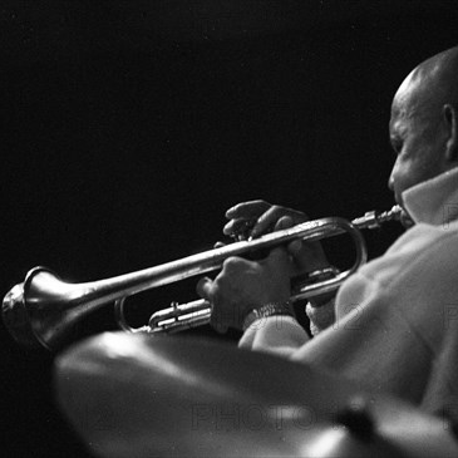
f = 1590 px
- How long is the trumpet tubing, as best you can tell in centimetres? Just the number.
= 49
